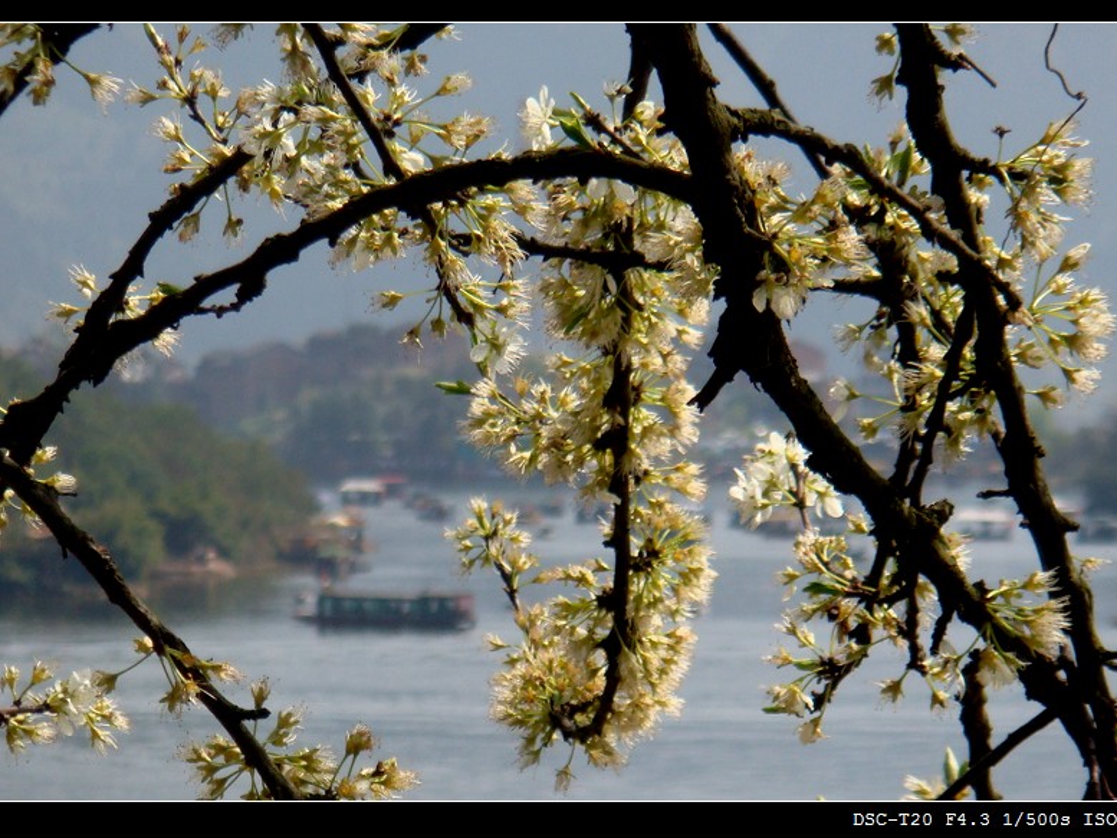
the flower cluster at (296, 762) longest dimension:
8.2 cm.
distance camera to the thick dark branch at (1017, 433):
72.0 cm.
